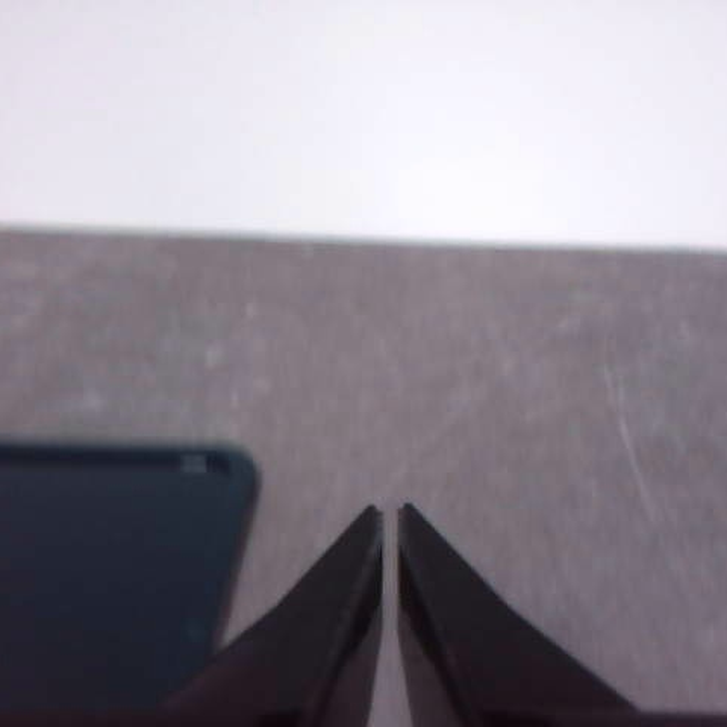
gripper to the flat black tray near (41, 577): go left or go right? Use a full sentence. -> Relative to the gripper, the flat black tray near (41, 577) is on the left.
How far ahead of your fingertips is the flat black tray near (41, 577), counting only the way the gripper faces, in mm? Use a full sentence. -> The forward offset of the flat black tray near (41, 577) from the gripper's fingertips along the approach axis is 134 mm.
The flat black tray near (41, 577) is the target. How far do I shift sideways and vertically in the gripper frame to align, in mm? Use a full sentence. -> Move the gripper 147 mm to the left and 119 mm down.
